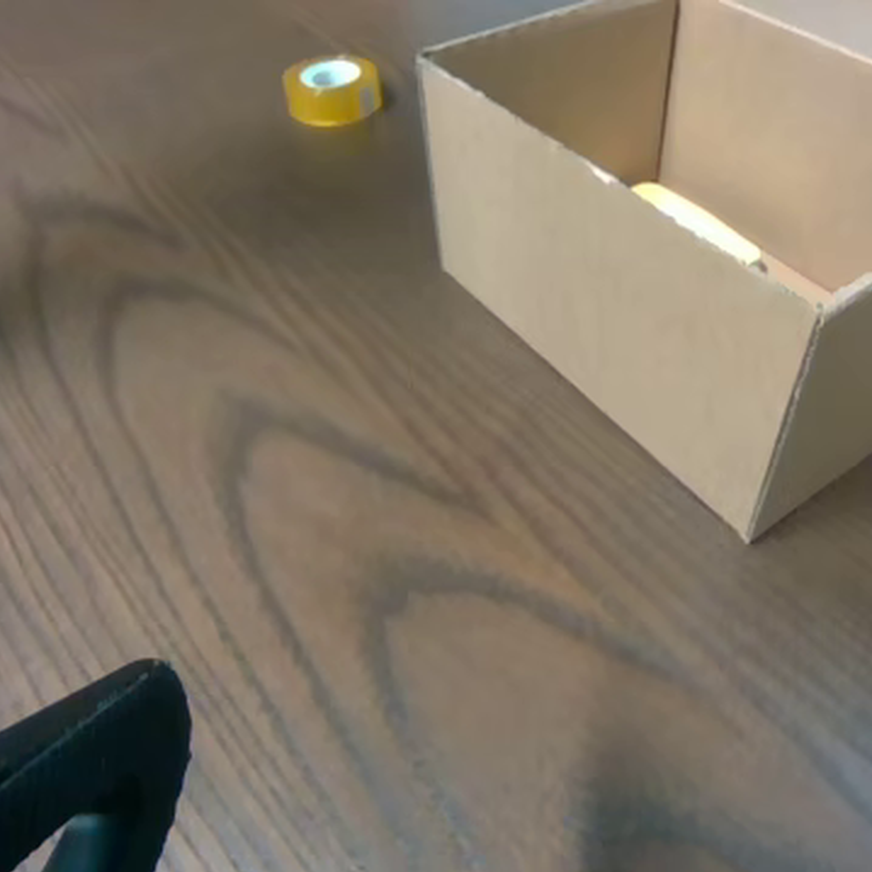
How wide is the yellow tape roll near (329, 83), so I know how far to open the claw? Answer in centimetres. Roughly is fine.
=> 5
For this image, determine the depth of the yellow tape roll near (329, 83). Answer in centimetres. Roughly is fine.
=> 45
